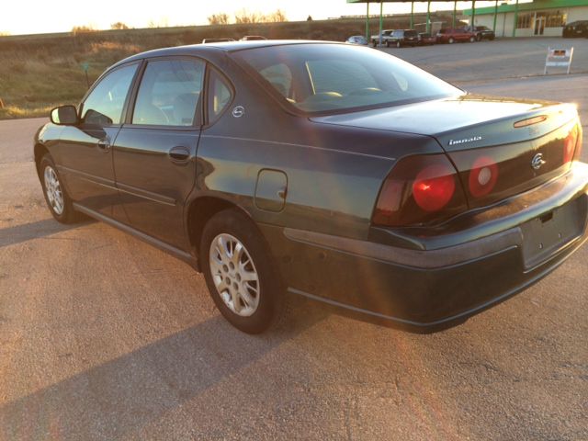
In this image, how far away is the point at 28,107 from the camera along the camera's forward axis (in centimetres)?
2364

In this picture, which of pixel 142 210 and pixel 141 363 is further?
pixel 142 210

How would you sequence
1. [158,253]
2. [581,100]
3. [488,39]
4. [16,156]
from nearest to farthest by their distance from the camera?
1. [158,253]
2. [16,156]
3. [581,100]
4. [488,39]

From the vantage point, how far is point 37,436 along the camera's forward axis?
226 centimetres

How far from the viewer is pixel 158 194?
3.36 m

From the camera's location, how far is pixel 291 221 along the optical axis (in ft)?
8.05

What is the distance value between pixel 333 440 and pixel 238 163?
1434 millimetres

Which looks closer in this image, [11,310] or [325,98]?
[325,98]

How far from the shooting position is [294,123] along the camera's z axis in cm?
255

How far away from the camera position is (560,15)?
5522 centimetres

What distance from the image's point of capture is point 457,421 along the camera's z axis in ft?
7.27

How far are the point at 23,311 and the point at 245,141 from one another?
6.60ft

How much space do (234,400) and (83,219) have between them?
3497 millimetres

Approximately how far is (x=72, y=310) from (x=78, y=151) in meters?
1.56

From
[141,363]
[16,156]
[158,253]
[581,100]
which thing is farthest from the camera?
[581,100]

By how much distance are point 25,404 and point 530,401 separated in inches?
94.1

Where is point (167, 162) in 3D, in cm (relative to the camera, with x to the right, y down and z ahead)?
(-80, -37, 321)

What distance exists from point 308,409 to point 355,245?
80 centimetres

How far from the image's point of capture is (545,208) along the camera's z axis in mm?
2490

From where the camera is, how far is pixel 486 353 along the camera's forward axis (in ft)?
8.83

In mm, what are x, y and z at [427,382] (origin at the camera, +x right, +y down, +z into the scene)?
(654, 793, 2488)

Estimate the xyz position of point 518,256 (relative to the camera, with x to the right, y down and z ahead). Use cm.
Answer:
(103, 17, 234)

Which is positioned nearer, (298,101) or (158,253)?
(298,101)
